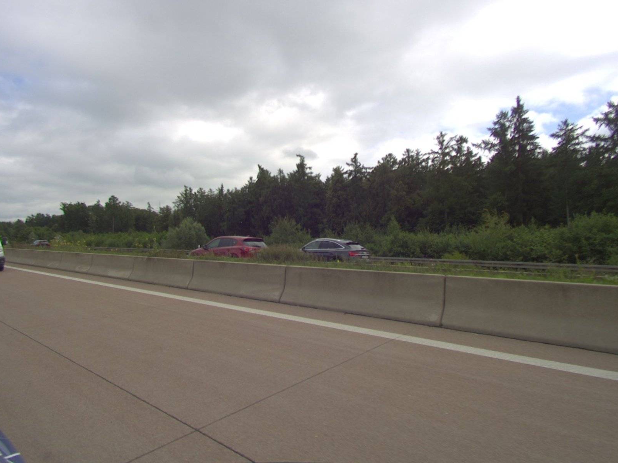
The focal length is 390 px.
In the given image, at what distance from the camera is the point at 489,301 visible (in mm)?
5961

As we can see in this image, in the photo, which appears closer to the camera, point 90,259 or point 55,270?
point 90,259

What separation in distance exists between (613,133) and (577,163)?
6786mm

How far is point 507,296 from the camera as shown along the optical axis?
583 cm

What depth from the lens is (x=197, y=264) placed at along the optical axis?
10.6 m

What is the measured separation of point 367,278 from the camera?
23.7 ft

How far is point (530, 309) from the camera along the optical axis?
5.64m

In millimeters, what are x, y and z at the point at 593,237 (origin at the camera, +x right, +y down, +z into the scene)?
(27037, 508, 38415)

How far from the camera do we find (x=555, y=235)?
43536 mm

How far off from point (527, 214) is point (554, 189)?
673cm

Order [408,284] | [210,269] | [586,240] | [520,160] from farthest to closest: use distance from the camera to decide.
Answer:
[520,160], [586,240], [210,269], [408,284]

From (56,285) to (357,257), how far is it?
945cm

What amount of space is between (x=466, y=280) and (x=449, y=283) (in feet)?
0.87

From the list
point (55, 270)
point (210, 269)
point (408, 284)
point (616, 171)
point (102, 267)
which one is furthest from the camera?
point (616, 171)

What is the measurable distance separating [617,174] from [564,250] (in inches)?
1414

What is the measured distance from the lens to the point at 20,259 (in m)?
21.2

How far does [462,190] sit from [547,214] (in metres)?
16.3

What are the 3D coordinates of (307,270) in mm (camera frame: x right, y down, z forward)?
(-46, 806, 8186)

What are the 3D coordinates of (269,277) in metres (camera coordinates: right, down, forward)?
(-0.93, 1.02, 8.83)

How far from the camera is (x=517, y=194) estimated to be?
255 feet

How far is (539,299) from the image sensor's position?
5591 mm

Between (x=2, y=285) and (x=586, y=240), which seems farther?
(x=586, y=240)

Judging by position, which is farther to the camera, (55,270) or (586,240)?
(586,240)
